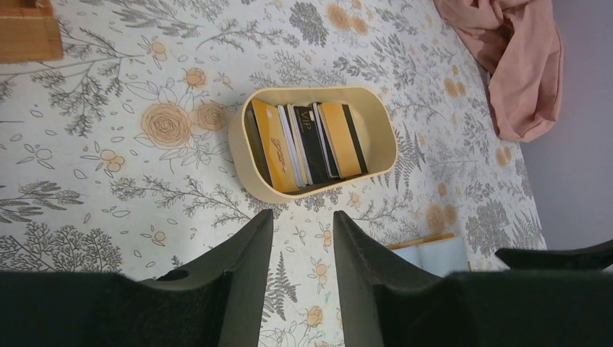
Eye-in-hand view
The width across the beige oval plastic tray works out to 0.11m.
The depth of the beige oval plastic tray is 0.38m.
